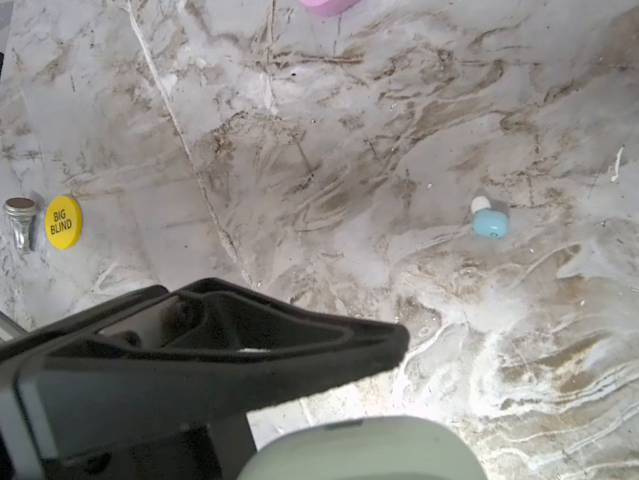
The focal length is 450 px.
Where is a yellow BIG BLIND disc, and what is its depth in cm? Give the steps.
Position in the image: (61, 213)
Endpoints: (63, 196), (63, 248)
Size in pixels = 248 - 196 = 52 px
Real size ~ 4.9 cm
Distance from the camera = focal length * real size / size in pixels = 450 * 4.9 / 52 = 42.4 cm
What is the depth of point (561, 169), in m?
0.272
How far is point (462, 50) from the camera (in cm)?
29.6
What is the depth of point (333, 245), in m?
0.336
